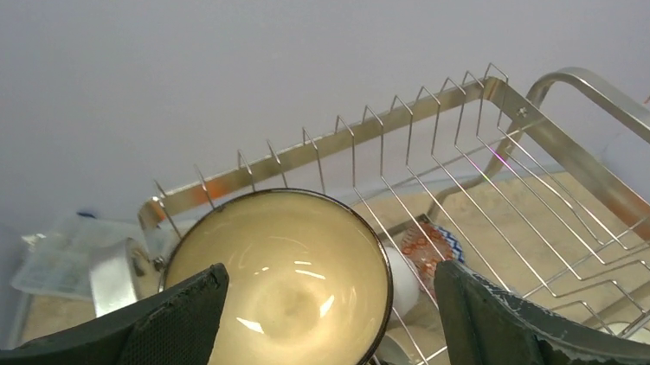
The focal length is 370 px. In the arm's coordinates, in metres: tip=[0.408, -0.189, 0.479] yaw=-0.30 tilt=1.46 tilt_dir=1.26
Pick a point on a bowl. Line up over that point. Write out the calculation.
Bowl: at (296, 247)
Spot straight below the gripper: (330, 342)
Error right in the picture ≈ -0.027 m
Error up in the picture ≈ 0.063 m
Picture right, in the arm's axes = (cos(yaw), sin(yaw)) = (cos(-0.30), sin(-0.30)) = (0.955, -0.296)
Picture up, in the arm's axes = (-sin(yaw), cos(yaw)) = (0.296, 0.955)
Move = error right · picture right + error up · picture up = -0.027 · (0.955, -0.296) + 0.063 · (0.296, 0.955) = (-0.007, 0.068) m
New position = tip + move = (0.408, -0.189) + (-0.007, 0.068) = (0.401, -0.121) m
Length of the move = √((-0.007)² + 0.068²) = 0.068 m
Lined up before moving (within 0.02 m)? 0.068 ≥ 0.02, so no
